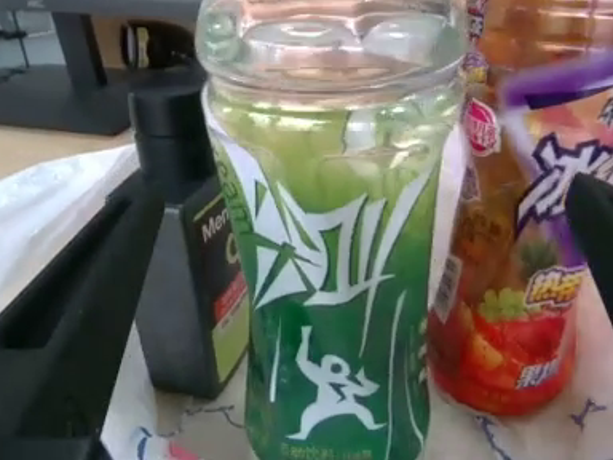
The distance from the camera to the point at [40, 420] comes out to 7.0 cm.
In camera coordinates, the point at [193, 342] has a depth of 21.0 cm.
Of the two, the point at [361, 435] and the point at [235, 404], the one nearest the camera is the point at [361, 435].
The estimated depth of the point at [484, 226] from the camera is 16.2 cm.
